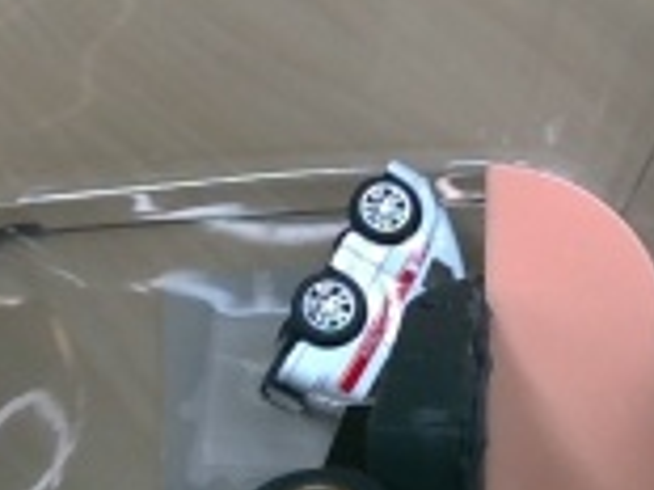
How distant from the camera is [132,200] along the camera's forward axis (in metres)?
0.278

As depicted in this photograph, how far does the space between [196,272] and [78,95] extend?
0.071m

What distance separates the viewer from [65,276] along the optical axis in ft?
0.890

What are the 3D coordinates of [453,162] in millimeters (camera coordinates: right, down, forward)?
(38, -25, 275)

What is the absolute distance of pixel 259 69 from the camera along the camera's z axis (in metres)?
0.296

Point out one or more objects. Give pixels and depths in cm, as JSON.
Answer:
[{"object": "small white toy car", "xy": [364, 293], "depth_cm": 21.1}, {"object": "round-topped toy block", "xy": [584, 403], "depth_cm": 8.9}]

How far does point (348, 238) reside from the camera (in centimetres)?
21.5

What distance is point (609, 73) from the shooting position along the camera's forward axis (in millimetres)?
284

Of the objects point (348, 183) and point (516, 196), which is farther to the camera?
point (348, 183)

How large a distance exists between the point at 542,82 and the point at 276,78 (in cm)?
8.2

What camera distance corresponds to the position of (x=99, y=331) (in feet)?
0.864

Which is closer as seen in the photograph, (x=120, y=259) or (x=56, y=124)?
(x=120, y=259)

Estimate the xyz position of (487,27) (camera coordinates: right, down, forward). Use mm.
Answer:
(52, -70, 296)

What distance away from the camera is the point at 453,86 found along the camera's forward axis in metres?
0.287

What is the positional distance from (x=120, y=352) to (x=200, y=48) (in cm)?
10.0

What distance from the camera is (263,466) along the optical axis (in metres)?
0.239

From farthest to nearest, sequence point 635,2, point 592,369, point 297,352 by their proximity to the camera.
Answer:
point 635,2, point 297,352, point 592,369

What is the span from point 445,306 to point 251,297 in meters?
0.171
